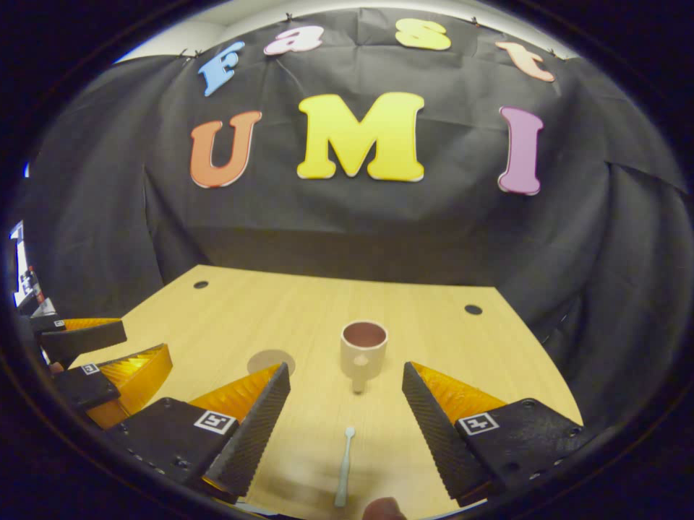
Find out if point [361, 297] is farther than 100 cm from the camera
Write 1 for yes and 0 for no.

0

